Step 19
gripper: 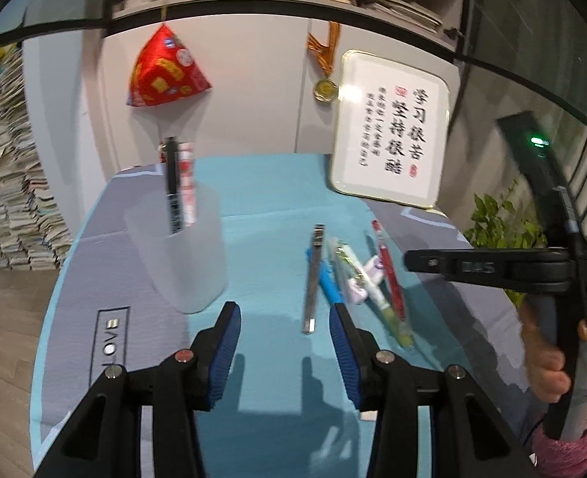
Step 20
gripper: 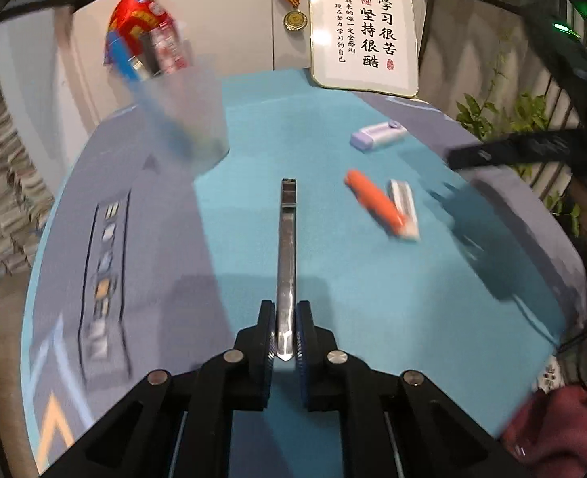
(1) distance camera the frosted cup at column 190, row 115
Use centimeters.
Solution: About 15.8 cm.
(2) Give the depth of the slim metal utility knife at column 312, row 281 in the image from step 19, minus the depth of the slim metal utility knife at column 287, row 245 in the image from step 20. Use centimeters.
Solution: 8.5 cm.
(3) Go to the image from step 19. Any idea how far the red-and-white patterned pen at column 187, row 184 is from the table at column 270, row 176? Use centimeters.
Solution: About 21.8 cm.
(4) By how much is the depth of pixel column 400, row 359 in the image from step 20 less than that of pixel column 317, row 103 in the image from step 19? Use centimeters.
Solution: 47.8 cm.
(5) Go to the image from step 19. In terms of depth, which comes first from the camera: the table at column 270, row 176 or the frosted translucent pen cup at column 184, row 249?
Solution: The frosted translucent pen cup.
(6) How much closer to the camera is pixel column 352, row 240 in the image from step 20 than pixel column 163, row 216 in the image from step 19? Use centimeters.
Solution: 2.7 cm.
